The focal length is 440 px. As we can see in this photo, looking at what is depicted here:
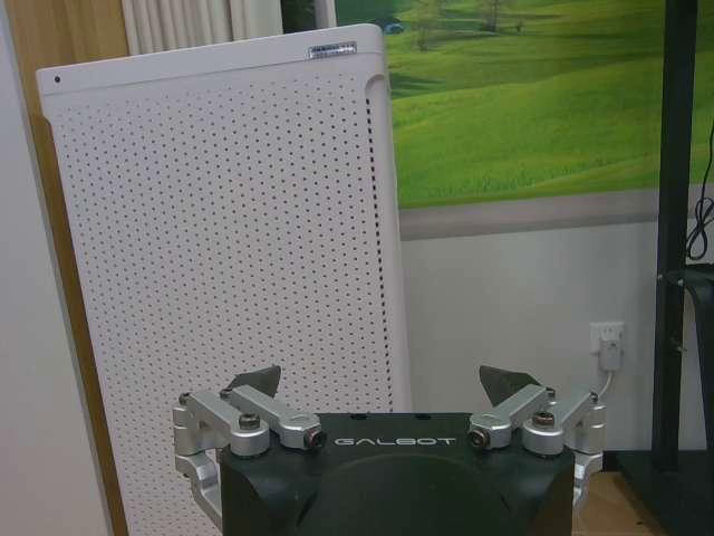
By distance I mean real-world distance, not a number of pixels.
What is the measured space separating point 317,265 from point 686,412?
3.712 feet

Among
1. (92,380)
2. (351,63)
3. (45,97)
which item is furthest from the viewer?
(92,380)

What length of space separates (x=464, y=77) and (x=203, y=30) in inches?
24.60

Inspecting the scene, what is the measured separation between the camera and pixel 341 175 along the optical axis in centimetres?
65.4

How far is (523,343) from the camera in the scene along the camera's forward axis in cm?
119.7

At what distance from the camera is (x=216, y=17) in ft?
3.217

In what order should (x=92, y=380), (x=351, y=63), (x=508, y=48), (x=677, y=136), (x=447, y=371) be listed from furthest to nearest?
(x=447, y=371) > (x=508, y=48) > (x=677, y=136) > (x=92, y=380) > (x=351, y=63)

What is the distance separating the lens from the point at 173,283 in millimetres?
724

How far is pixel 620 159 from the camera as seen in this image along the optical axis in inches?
42.27

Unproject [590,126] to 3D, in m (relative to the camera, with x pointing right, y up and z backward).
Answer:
(0.566, 0.363, -1.068)

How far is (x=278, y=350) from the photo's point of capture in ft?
2.368

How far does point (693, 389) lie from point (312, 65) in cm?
124.4

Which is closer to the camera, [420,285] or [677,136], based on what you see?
[677,136]

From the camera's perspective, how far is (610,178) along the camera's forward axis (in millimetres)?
1085

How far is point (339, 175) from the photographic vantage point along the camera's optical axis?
65.4cm

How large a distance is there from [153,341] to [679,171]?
111.1 centimetres

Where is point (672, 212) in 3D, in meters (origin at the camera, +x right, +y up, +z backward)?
(0.689, 0.137, -0.960)

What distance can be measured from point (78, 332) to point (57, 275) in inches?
4.42

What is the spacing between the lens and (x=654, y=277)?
43.97 inches

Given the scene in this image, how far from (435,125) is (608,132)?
0.419 metres

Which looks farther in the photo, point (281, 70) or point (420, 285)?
point (420, 285)

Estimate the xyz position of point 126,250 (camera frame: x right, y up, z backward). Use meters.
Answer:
(-0.385, 0.040, -0.724)

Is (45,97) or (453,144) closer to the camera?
(45,97)
